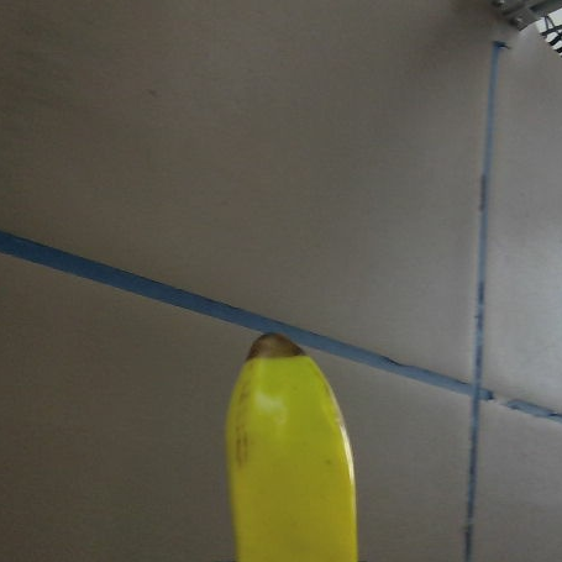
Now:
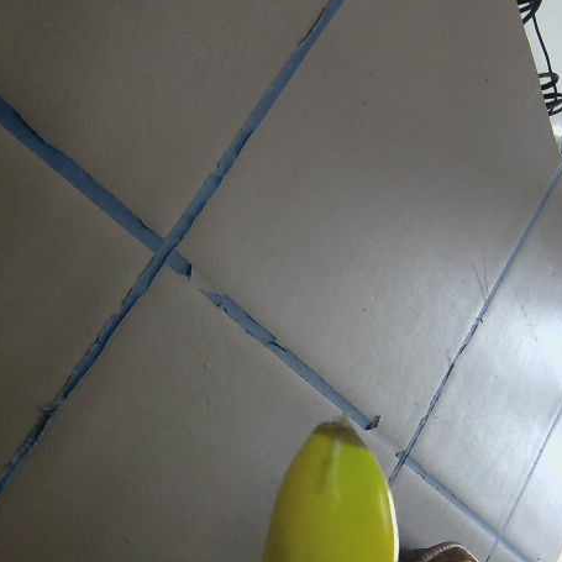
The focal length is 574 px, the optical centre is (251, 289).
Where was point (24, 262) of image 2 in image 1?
hidden
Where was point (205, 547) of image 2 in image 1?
out of view
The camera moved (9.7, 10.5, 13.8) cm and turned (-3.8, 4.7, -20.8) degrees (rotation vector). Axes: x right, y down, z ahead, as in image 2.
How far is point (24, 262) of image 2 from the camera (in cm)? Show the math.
In image 1: hidden, so can't triangulate
Estimated depth ≈ 28.8 cm
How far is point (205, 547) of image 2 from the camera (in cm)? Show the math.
In image 1: out of view, so can't triangulate
Estimated depth ≈ 43.0 cm
